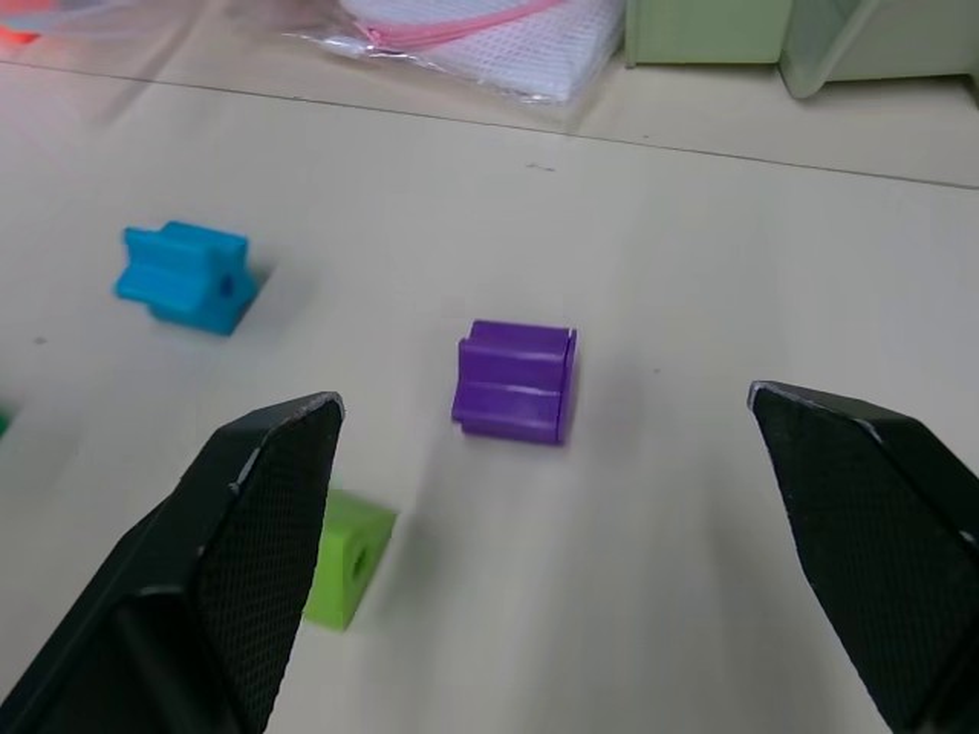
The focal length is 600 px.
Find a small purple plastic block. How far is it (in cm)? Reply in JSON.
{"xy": [514, 383], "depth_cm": 16.2}
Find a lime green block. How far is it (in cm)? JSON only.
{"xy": [344, 558], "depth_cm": 13.6}
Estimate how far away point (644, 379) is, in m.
0.179
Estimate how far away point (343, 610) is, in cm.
14.0
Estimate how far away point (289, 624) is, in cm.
7.7
